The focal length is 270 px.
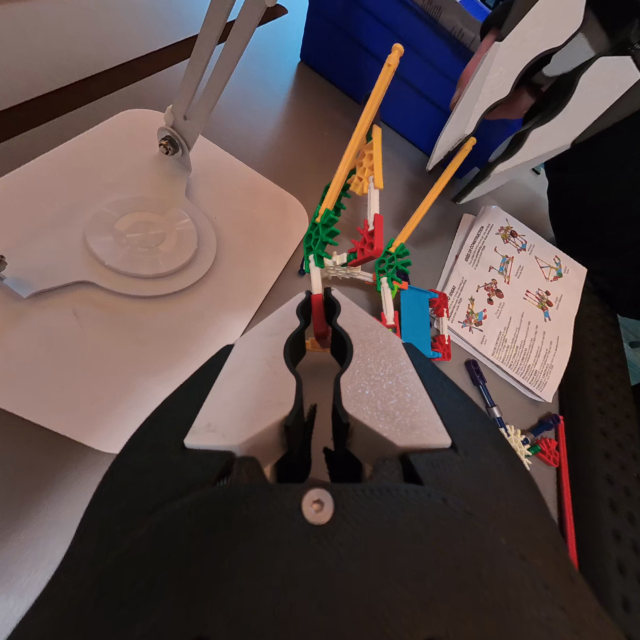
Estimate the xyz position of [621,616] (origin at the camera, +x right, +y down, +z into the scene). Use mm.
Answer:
(213, 210, 190)

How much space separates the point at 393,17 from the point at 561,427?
443 millimetres

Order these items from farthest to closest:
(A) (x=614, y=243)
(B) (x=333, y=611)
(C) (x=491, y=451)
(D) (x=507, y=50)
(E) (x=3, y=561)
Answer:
(A) (x=614, y=243)
(D) (x=507, y=50)
(E) (x=3, y=561)
(C) (x=491, y=451)
(B) (x=333, y=611)

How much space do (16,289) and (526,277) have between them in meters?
0.428

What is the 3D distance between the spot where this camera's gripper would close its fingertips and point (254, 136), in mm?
205

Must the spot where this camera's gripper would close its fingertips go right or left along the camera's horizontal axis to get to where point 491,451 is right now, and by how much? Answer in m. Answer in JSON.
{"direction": "right", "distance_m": 0.039}

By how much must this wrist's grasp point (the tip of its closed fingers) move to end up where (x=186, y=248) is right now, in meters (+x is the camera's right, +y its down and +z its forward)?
(-0.090, -0.033, 0.029)

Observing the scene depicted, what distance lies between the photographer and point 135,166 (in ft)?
0.642

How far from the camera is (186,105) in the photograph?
0.171 meters

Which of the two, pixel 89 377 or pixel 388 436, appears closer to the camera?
pixel 388 436

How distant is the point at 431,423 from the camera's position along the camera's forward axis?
0.068m

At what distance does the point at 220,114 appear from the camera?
254 mm

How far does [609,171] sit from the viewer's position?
10.80 inches

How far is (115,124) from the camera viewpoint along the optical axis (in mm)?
204

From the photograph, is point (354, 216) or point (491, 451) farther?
point (354, 216)

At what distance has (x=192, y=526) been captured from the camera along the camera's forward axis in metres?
0.047

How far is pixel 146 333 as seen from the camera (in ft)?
0.528

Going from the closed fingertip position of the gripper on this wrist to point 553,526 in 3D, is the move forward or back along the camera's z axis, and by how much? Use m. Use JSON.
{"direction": "back", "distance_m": 0.102}

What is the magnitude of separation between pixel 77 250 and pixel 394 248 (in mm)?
195

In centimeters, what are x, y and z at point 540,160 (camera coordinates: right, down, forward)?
(13.4, -9.6, 16.3)

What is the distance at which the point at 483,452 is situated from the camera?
6.2cm

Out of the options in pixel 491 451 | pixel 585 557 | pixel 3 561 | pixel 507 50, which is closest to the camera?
pixel 491 451

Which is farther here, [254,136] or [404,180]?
[404,180]

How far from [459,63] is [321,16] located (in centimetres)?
15.9

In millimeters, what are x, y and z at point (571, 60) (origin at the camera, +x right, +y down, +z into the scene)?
(151, -156, 161)

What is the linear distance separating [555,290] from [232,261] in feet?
1.161

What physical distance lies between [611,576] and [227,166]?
1.437 feet
